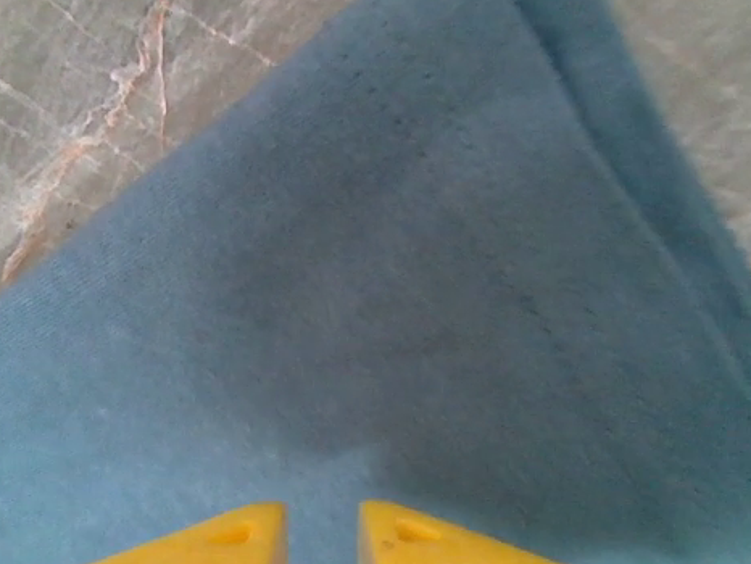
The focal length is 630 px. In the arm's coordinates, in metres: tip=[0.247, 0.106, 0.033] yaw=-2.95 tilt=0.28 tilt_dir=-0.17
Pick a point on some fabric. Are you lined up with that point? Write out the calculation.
Fabric: at (440, 281)
Spot straight below the gripper: (352, 454)
Offset right in the image ≈ 0.014 m
Offset up in the image ≈ 0.034 m
Image right, in the arm's axes = (cos(yaw), sin(yaw)) = (cos(-2.95), sin(-2.95)) = (-0.982, -0.190)
Image up, in the arm's axes = (-sin(yaw), cos(yaw)) = (0.190, -0.982)
Move = offset right × image right + offset up × image up = 0.014 × (-0.982, -0.190) + 0.034 × (0.190, -0.982) = (-0.007, -0.036) m
New position = tip + move = (0.247, 0.106) + (-0.007, -0.036) = (0.240, 0.070) m
Distance to move = √((-0.007)² + (-0.036)²) = 0.037 m
Lined up (within 0.02 m)? 0.037 ≥ 0.02, so no
